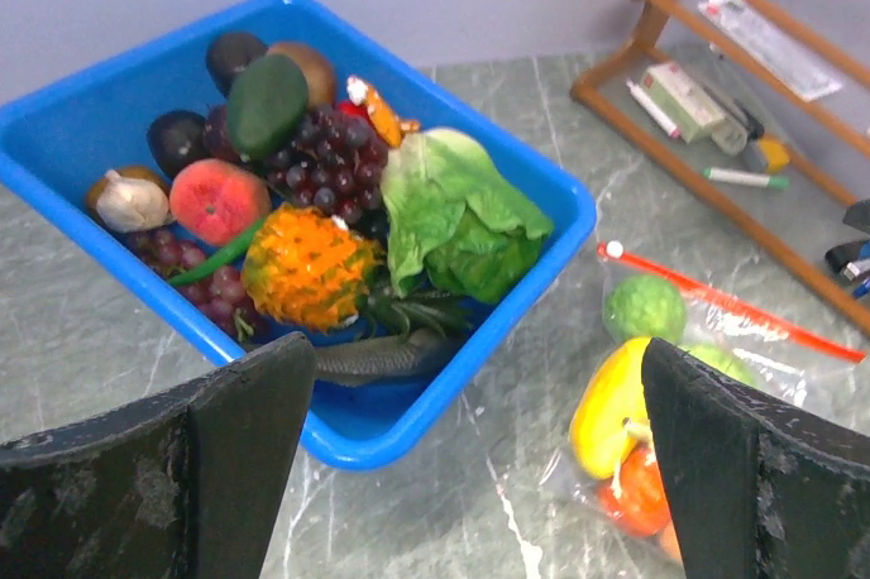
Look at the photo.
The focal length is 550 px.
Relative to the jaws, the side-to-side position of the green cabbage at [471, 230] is 1.7 centimetres to the left.
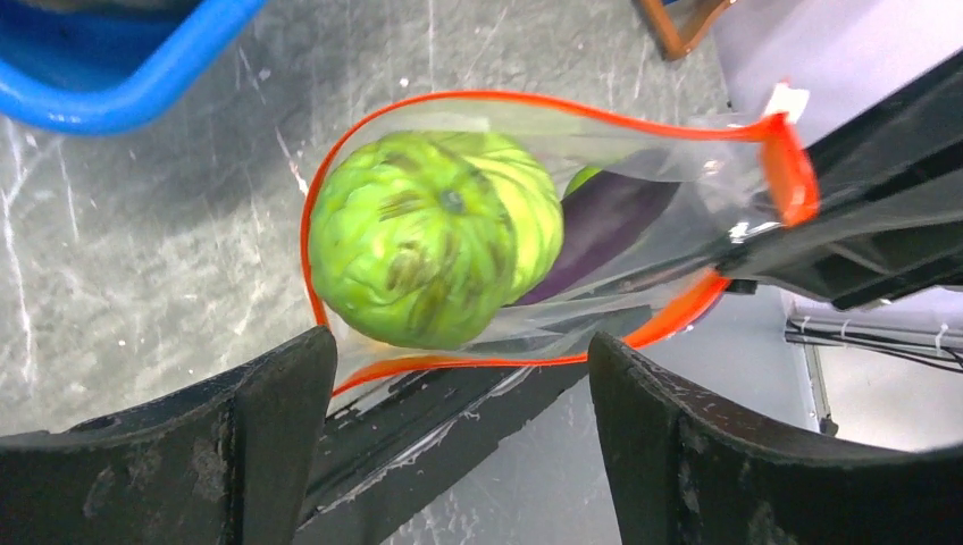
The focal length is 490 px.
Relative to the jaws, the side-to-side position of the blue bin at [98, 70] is 23.2 centimetres to the left.
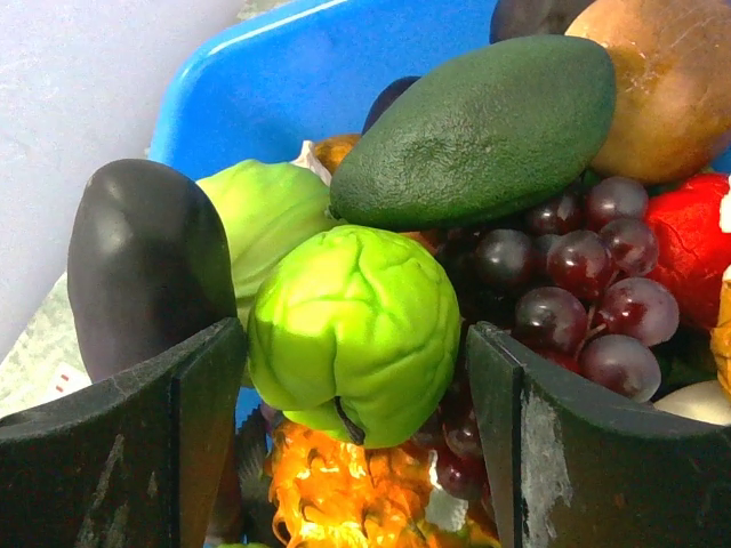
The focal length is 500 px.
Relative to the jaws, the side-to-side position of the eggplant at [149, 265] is 5.0 centimetres to the left.
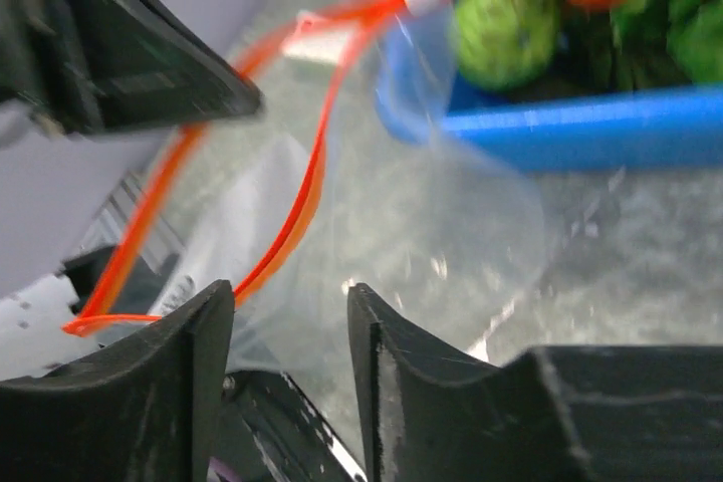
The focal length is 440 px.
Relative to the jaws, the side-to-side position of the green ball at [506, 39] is 13.4 centimetres to the right.
